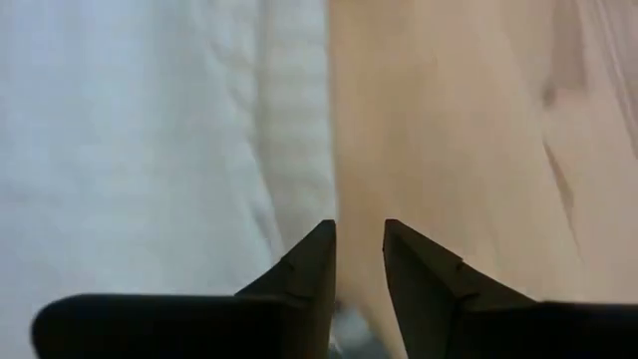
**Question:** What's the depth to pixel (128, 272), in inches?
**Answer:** 7.9 in

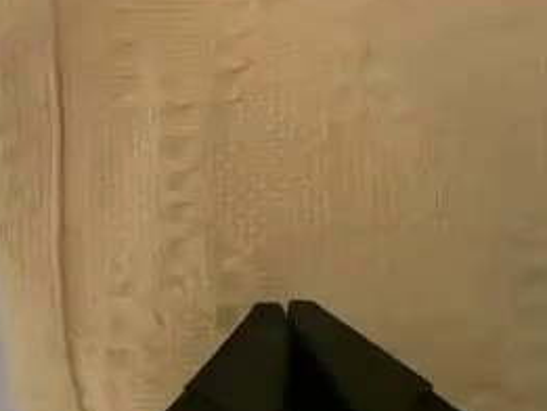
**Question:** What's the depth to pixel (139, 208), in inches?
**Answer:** 5.1 in

